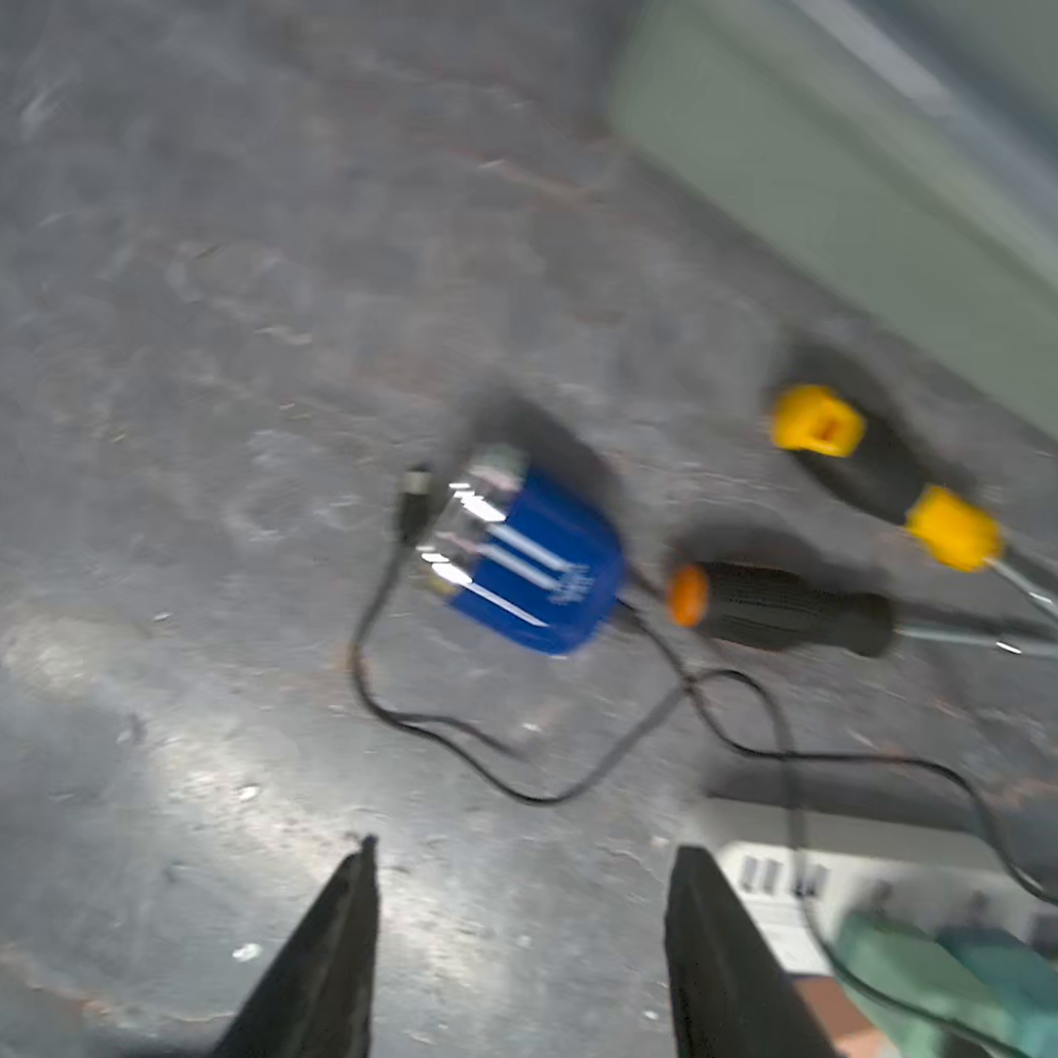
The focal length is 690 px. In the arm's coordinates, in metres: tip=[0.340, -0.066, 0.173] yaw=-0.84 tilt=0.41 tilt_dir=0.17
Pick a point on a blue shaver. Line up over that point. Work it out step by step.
Blue shaver: pixel (538, 567)
Going straight down, the gripper lands at: (419, 602)
Error right in the image ≈ 0.036 m
Error up in the image ≈ 0.018 m
Image right, in the arm's axes = (cos(yaw), sin(yaw)) = (cos(-0.84), sin(-0.84)) = (0.667, -0.745)
Image up, in the arm's axes = (-sin(yaw), cos(yaw)) = (0.745, 0.667)
Move = error right × image right + error up × image up = 0.036 × (0.667, -0.745) + 0.018 × (0.745, 0.667) = (0.037, -0.015) m
New position = tip + move = (0.340, -0.066) + (0.037, -0.015) = (0.377, -0.081) m
Distance to move = √(0.037² + (-0.015)²) = 0.040 m
Lined up before the move (within 0.02 m)? 0.040 ≥ 0.02, so no
